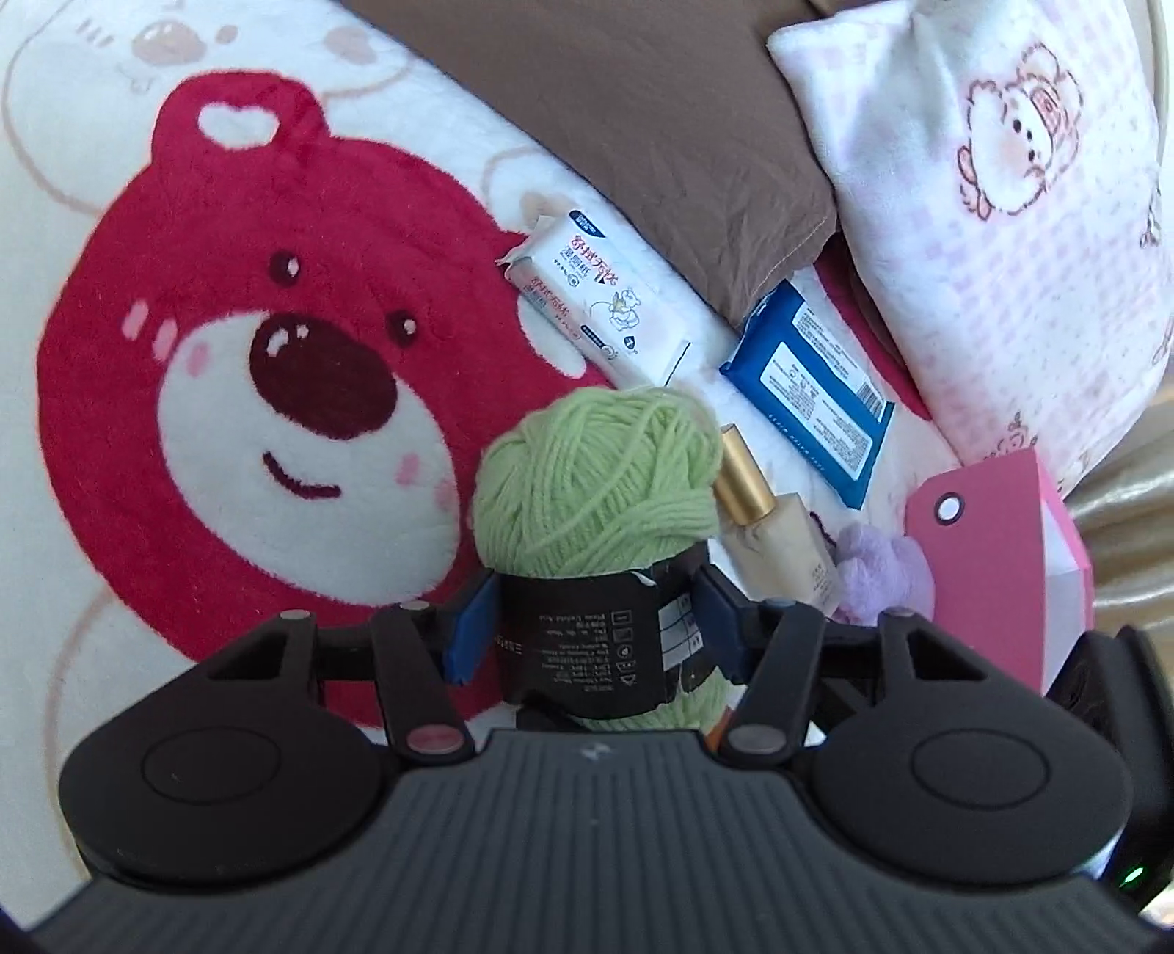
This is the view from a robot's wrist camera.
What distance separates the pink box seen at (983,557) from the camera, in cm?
28.3 centimeters

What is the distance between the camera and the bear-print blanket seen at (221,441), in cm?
14.2 centimeters

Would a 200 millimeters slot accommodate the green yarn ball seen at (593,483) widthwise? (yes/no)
yes

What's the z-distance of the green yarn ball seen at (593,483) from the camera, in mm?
141 millimeters

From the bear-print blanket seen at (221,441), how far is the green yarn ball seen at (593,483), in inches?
4.6 inches

